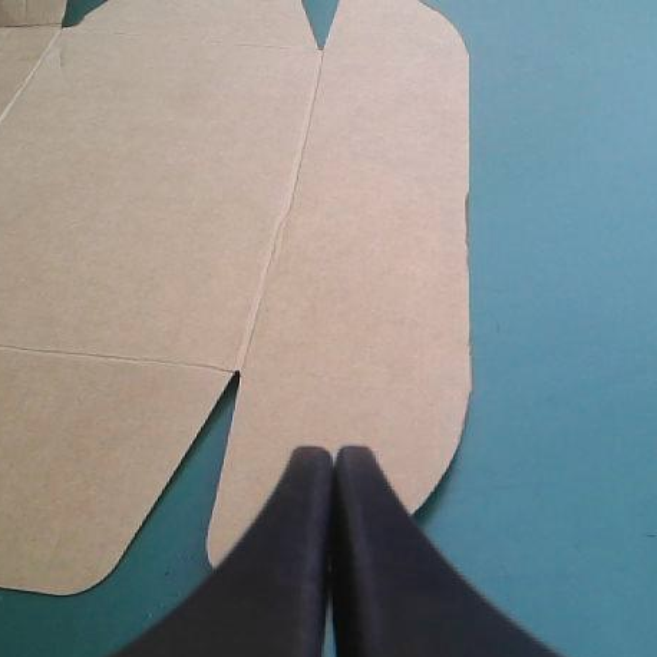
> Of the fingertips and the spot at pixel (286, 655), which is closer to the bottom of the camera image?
the spot at pixel (286, 655)
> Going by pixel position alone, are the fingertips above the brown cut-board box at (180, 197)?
no
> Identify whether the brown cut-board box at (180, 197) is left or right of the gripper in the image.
left
